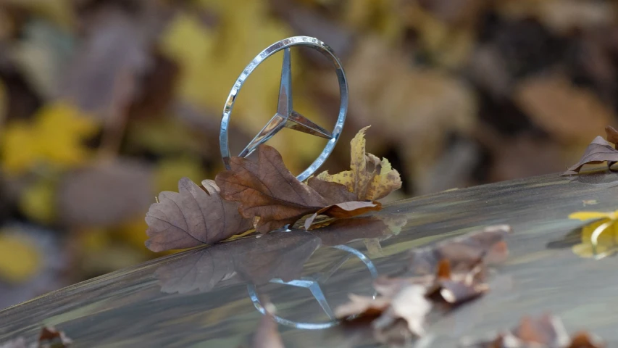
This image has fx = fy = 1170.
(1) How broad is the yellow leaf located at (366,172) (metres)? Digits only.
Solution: 0.033
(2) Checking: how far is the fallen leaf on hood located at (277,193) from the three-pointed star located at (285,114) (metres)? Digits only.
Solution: 0.054
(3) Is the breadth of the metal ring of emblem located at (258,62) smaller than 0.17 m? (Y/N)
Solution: Y
